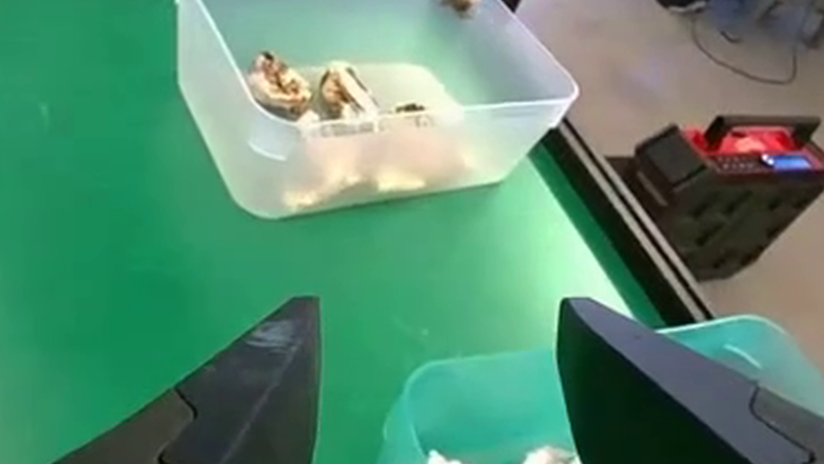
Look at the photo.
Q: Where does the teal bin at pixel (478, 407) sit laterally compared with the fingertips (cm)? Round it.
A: right 2 cm
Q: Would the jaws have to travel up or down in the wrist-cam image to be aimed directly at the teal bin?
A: down
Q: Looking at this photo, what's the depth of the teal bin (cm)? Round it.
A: 26 cm
